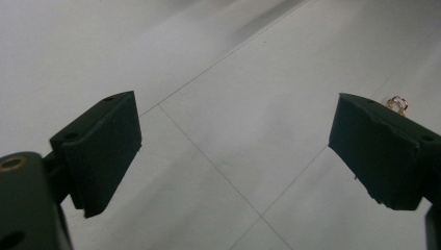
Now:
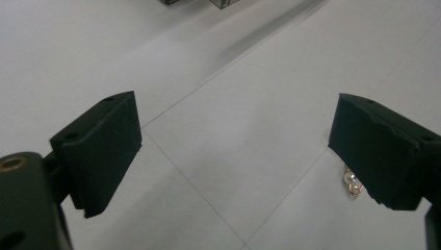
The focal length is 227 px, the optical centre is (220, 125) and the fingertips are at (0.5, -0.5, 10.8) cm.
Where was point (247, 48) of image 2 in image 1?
[262, 26]
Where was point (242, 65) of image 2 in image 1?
[258, 43]
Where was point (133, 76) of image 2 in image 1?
[148, 54]
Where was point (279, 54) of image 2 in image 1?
[295, 33]
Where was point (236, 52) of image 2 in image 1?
[252, 30]
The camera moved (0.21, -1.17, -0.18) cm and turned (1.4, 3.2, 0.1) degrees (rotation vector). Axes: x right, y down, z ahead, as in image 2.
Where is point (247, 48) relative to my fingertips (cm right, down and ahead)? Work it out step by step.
In image 1: (262, 26)
Lens distortion: small
With the camera's turn undone = (262, 26) rotated by (-1.4, -3.2, -0.1) degrees = (248, 33)
Shift in y = 33 − 48 = -15 px
Pixels from centre = 33 − 125 = -92 px
Depth = (focal length × move down − pixels from centre × move ahead) ÷ shift = (227 × (-1.17) − (-92) × (-0.18)) ÷ (-15) = (-265.59 − 16.56) ÷ (-15) = -282.15 ÷ (-15) = 18.8 cm
Right of the camera = (x − centre x) × depth ÷ focal length = (247 − 220) × 18.8 ÷ 227 = 2.2 cm
Down from the camera = (y − centre y) × depth ÷ focal length = (48 − 125) × 18.8 ÷ 227 = -6.4 cm
From the fingertips = (right, down, depth) − fingertips = (2.2, -6.4, 18.8) − (0.5, -0.5, 10.8) = (1.7, -5.9, 8.0) cm
Between the fingers? no
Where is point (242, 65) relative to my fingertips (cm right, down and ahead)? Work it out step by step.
In image 1: (258, 43)
Lens distortion: small
With the camera's turn undone = (258, 43) rotated by (-1.4, -3.2, -0.1) degrees = (245, 50)
Shift in y = 50 − 65 = -15 px
Pixels from centre = 50 − 125 = -75 px
Depth = (focal length × move down − pixels from centre × move ahead) ÷ shift = (227 × (-1.17) − (-75) × (-0.18)) ÷ (-15) = (-265.59 − 13.5) ÷ (-15) = -279.09 ÷ (-15) = 18.6 cm
Right of the camera = (x − centre x) × depth ÷ focal length = (242 − 220) × 18.6 ÷ 227 = 1.8 cm
Down from the camera = (y − centre y) × depth ÷ focal length = (65 − 125) × 18.6 ÷ 227 = -4.9 cm
From the fingertips = (right, down, depth) − fingertips = (1.8, -4.9, 18.6) − (0.5, -0.5, 10.8) = (1.3, -4.4, 7.8) cm
Between the fingers? no
